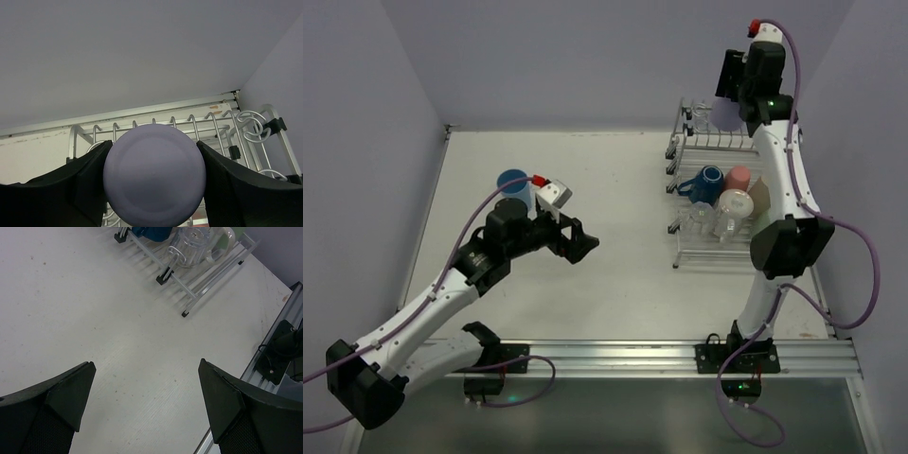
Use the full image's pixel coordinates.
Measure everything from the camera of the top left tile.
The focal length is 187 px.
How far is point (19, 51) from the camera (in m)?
0.304
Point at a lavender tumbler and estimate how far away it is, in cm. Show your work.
Position in the image: (154, 182)
Edges: (103, 175), (206, 175)
Apparent size = 206 - 103 = 103 px
Real size ≈ 6.0 cm
Depth = focal length · real size / apparent size = 187 · 6.0 / 103 = 10.9 cm
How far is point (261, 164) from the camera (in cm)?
50.6
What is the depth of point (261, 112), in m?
0.294
